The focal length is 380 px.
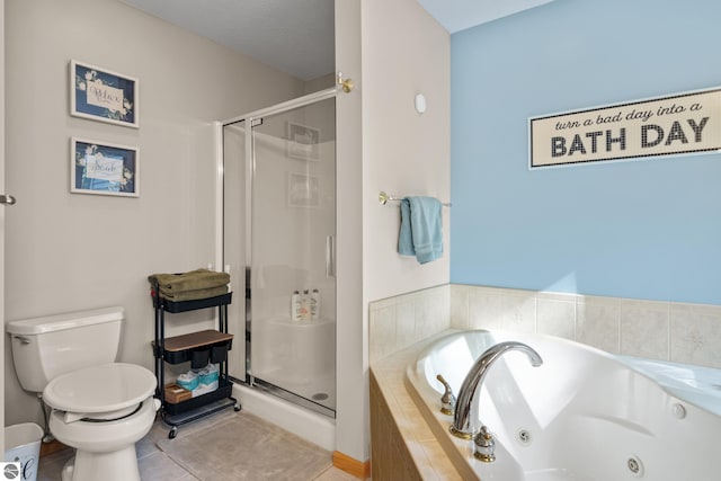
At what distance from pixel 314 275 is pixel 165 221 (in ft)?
3.47

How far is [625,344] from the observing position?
1.92m

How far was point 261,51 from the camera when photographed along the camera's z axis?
2.81m

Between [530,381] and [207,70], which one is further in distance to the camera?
[207,70]

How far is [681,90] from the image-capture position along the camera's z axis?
180 centimetres

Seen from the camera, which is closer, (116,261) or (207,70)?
(116,261)

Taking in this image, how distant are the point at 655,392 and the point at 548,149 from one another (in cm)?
130

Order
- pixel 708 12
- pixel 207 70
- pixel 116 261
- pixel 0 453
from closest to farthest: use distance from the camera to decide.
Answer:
1. pixel 0 453
2. pixel 708 12
3. pixel 116 261
4. pixel 207 70

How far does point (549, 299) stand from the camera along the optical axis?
2.14m

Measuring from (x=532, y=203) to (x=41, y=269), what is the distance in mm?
2683

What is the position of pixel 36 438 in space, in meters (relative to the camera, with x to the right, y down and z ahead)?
(-1.51, 0.92, 1.75)

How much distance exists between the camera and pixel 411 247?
2020 mm

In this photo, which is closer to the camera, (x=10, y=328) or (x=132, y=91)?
(x=10, y=328)

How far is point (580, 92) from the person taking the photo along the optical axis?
205 cm

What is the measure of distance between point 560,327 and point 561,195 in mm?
738

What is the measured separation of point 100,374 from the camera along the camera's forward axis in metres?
1.81

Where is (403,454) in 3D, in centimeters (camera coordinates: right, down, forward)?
(14, 69, 122)

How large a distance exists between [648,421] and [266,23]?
2928mm

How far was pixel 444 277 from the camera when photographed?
246cm

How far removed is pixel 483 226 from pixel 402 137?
80cm

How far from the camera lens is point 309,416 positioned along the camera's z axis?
2.06m

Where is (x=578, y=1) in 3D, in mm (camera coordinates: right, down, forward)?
(1186, -1300, 2045)

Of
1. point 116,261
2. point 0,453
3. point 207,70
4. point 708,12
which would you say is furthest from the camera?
point 207,70
